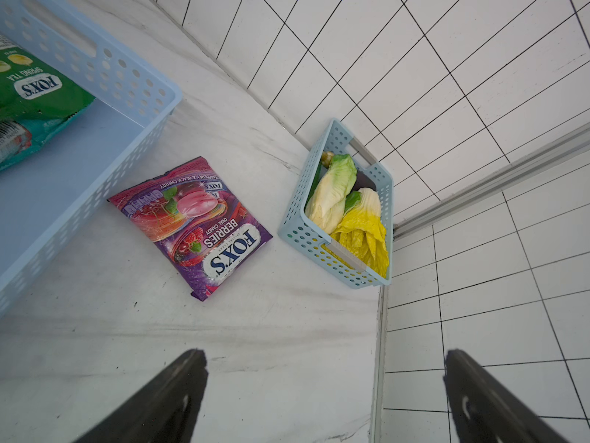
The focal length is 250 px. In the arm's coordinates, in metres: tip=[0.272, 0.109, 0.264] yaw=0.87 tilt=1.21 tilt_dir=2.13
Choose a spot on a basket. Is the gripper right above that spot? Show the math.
Basket: pixel (299, 231)
Spot straight below the gripper: (168, 396)
Gap right in the picture ≈ 0.103 m
Gap up in the picture ≈ 0.205 m
Picture right, in the arm's axes = (cos(yaw), sin(yaw)) = (cos(0.87), sin(0.87)) = (0.645, 0.764)
Picture up, in the arm's axes = (-sin(yaw), cos(yaw)) = (-0.764, 0.645)
Move = gap right × picture right + gap up × picture up = 0.103 × (0.645, 0.764) + 0.205 × (-0.764, 0.645) = (-0.090, 0.211) m
Target = tip + move = (0.272, 0.109) + (-0.090, 0.211) = (0.182, 0.320) m
Distance to move = √((-0.090)² + 0.211²) = 0.229 m
Lined up (within 0.02 m)? 0.229 ≥ 0.02, so no
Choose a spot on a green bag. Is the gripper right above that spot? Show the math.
Green bag: pixel (31, 99)
Spot straight below the gripper: (168, 396)
Gap right in the picture ≈ -0.214 m
Gap up in the picture ≈ 0.218 m
Picture right, in the arm's axes = (cos(yaw), sin(yaw)) = (cos(0.87), sin(0.87)) = (0.645, 0.764)
Picture up, in the arm's axes = (-sin(yaw), cos(yaw)) = (-0.764, 0.645)
Move = gap right × picture right + gap up × picture up = -0.214 × (0.645, 0.764) + 0.218 × (-0.764, 0.645) = (-0.305, -0.023) m
Target = tip + move = (0.272, 0.109) + (-0.305, -0.023) = (-0.033, 0.086) m
Distance to move = √((-0.305)² + (-0.023)²) = 0.306 m
Lined up (within 0.02 m)? 0.306 ≥ 0.02, so no
